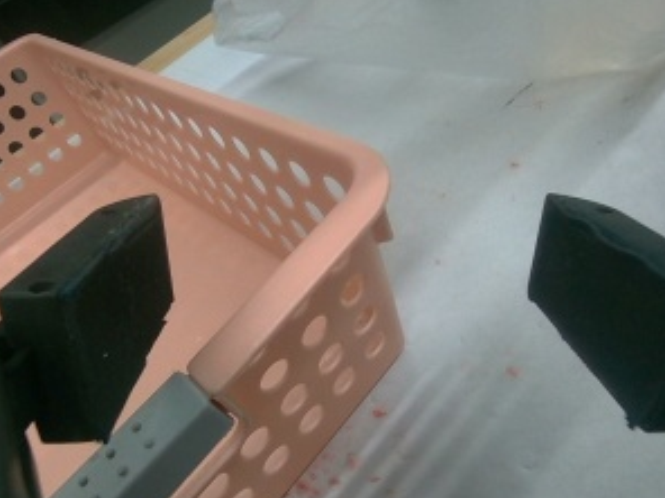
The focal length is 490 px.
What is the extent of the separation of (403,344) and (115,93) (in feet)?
0.573

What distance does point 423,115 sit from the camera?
0.850 feet

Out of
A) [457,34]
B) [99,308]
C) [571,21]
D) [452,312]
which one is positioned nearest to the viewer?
[99,308]

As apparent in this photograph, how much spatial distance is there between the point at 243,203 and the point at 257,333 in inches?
4.47

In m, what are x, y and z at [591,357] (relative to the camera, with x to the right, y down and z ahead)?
(0.047, 0.020, 0.089)

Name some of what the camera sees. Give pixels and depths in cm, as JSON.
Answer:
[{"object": "white table cover", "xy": [569, 131], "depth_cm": 22.0}]

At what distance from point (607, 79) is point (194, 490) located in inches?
9.71

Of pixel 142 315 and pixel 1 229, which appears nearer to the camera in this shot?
pixel 142 315

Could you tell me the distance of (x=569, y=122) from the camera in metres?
0.224

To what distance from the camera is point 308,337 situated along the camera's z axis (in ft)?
0.404

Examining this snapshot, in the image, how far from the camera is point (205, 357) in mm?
93

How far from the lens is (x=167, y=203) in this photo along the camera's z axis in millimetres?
272

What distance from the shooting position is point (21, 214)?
307 millimetres

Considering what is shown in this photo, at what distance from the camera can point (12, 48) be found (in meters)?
0.277

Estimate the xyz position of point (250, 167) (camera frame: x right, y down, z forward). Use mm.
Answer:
(-28, -28, 168)

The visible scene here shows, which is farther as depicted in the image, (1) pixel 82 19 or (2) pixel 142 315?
(1) pixel 82 19

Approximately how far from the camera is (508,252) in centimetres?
18.8

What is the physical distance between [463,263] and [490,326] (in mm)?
30
